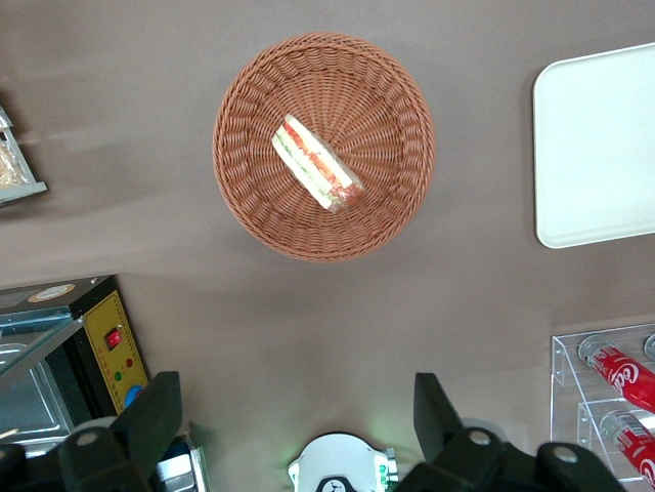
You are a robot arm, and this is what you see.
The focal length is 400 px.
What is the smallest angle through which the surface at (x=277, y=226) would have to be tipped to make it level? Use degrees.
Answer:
57
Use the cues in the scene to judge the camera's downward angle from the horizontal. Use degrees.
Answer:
73
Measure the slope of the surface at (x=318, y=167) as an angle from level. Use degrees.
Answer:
44
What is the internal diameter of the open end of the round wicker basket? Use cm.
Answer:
27.3
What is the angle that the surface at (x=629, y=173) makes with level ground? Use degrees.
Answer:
0
